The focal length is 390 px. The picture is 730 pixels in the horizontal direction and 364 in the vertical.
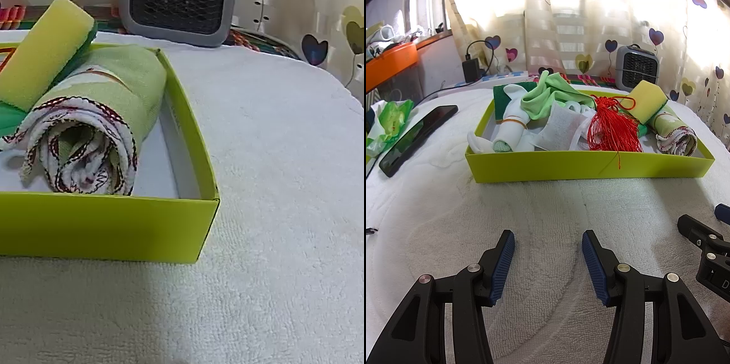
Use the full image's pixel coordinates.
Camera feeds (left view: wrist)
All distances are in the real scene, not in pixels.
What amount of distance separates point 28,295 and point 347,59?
0.61m

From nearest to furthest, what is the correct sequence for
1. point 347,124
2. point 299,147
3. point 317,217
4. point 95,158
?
point 95,158 < point 317,217 < point 299,147 < point 347,124

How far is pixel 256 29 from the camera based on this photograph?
21.32 inches

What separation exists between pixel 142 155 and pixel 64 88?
5.7 centimetres

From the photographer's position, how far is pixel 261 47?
46.9 centimetres

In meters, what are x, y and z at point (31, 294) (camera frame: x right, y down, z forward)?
(-0.050, 0.037, 0.120)

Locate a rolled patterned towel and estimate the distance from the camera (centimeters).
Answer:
(88,138), 13.8 centimeters

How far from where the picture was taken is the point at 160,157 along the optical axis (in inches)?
7.48

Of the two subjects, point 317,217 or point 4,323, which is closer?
point 4,323

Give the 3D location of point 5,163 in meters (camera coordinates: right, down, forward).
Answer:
(-0.078, -0.010, 0.163)

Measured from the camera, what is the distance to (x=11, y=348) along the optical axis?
10.4cm

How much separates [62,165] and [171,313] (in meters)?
0.07

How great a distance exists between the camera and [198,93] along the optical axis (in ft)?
0.89

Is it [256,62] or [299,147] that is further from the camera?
[256,62]

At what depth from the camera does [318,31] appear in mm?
487

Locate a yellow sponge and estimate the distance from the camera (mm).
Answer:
[47, 49], 169 mm

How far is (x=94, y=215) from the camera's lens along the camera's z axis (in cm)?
12.0

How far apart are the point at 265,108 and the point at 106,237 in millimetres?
188

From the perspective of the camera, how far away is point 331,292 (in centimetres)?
15.2
